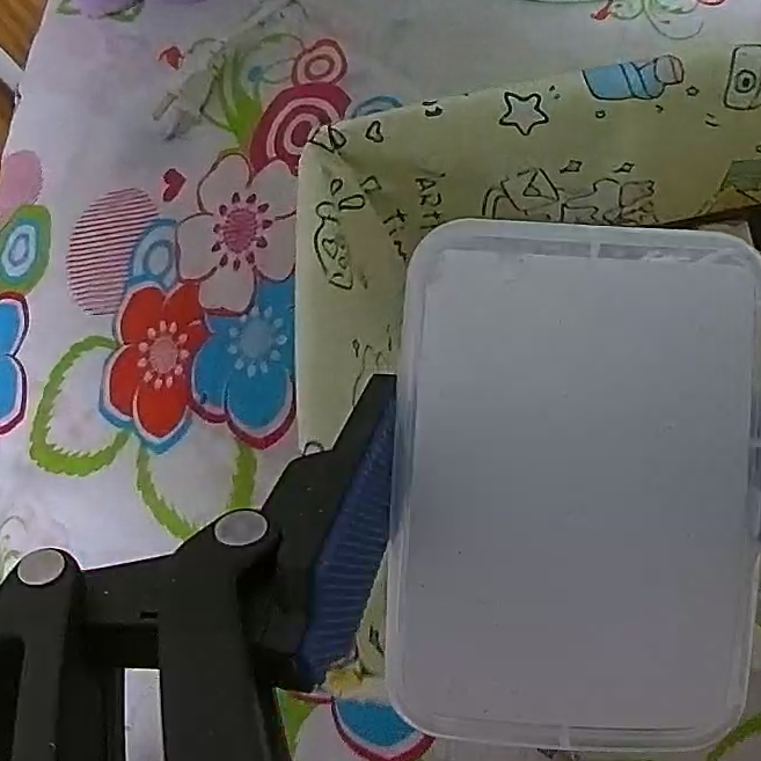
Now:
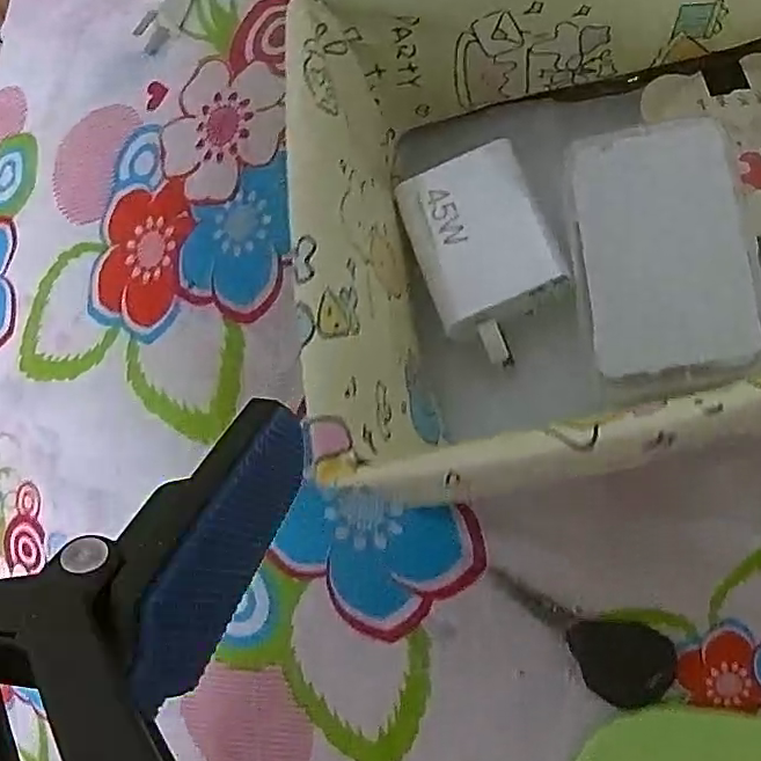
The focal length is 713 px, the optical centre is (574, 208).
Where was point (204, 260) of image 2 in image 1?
[217, 374]
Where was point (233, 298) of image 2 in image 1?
[246, 420]
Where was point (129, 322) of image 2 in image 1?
[140, 428]
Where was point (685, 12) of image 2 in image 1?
[736, 167]
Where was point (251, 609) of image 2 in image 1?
hidden
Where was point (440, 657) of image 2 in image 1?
out of view
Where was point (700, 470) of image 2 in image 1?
hidden
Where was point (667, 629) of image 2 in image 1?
out of view
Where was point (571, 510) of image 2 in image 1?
hidden
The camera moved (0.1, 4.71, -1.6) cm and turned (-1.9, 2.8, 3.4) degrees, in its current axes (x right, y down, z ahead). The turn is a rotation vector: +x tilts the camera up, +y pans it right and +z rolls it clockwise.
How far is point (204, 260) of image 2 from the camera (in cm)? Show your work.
Match in image 1: (217, 374)
Lens distortion: too large to triangulate
Estimated depth ≈ 27.2 cm
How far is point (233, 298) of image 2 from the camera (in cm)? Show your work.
Match in image 1: (246, 420)
Lens distortion: too large to triangulate
Estimated depth ≈ 26.5 cm
